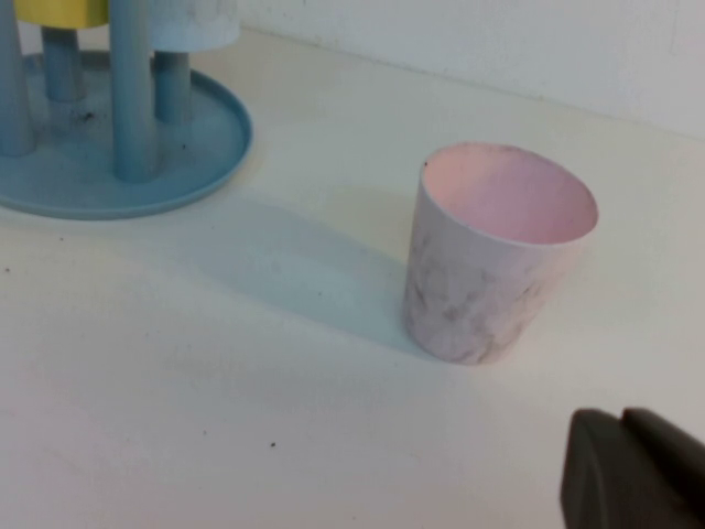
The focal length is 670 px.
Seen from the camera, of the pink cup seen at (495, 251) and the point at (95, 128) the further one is the point at (95, 128).
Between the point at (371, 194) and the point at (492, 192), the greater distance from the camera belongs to the point at (371, 194).
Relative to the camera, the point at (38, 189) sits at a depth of 38.1cm.
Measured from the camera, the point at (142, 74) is 36.5cm away.
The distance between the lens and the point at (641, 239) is 45.7cm.
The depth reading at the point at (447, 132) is 51.7cm.
